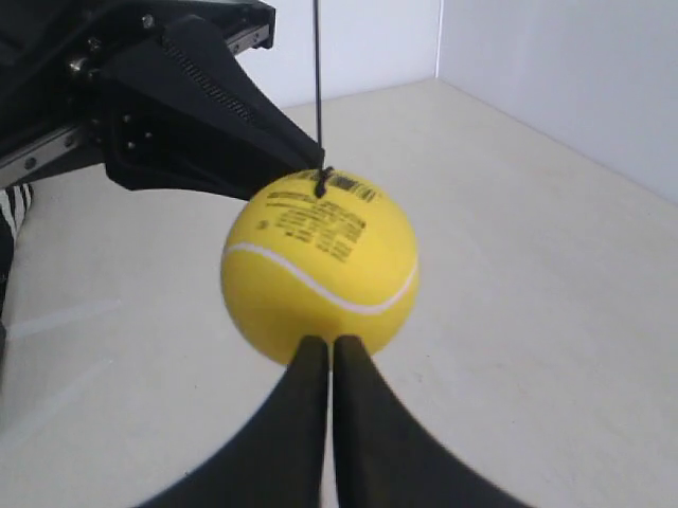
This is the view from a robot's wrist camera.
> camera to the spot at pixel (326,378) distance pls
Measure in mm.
95 mm.
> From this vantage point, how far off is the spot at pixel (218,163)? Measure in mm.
180 mm.
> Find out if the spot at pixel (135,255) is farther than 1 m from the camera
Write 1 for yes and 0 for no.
0
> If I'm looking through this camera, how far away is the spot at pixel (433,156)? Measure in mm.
723 mm.
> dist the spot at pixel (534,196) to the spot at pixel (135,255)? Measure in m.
0.457 m.
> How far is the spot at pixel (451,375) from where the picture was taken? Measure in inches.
15.9 in.
